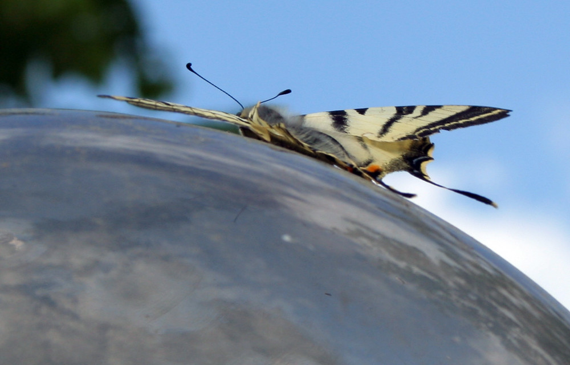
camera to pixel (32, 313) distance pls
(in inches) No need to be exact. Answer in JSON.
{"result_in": 4}
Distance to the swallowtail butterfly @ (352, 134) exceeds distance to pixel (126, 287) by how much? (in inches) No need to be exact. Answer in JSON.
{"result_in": 3}
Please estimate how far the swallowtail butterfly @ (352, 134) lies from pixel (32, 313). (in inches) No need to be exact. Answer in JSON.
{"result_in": 3}
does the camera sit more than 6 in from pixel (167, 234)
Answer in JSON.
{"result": false}
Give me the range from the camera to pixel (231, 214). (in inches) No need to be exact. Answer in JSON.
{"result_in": 4}
